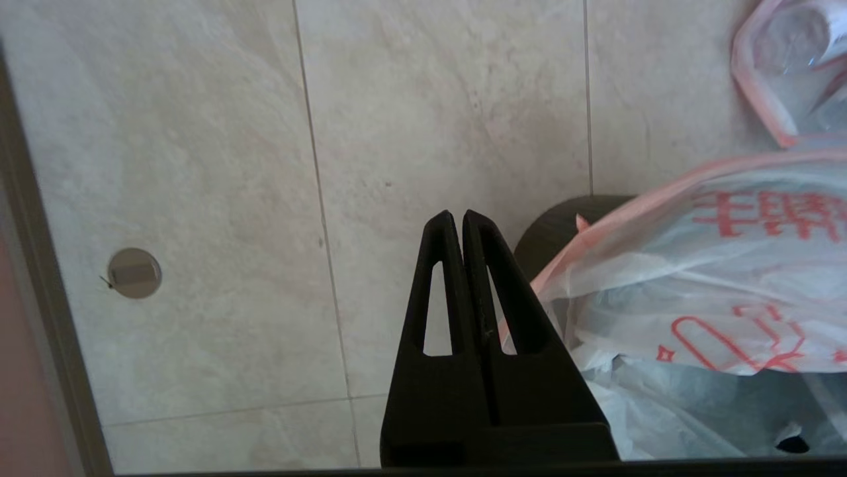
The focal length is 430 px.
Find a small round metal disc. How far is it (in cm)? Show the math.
Location: (133, 265)
Endpoints: (108, 273), (161, 273)
Span in the image = 161 - 108 = 53 px
Actual span ~ 6.0 cm
Depth = focal length * actual span / span in the image = 430 * 6.0 / 53 = 48.7 cm
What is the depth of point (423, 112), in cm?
46.4
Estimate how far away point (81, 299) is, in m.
0.484
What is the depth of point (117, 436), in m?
0.518
